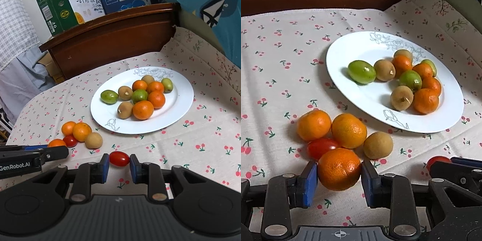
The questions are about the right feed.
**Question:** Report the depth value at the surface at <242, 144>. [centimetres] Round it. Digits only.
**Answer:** 18

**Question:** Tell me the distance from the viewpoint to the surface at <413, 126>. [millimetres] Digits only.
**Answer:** 237

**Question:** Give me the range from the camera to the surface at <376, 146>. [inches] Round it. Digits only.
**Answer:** 8

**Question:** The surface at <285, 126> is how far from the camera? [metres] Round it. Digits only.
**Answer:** 0.21

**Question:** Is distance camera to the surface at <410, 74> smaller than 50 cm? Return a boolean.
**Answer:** true

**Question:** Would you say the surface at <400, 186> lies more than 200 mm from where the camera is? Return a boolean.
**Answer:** false

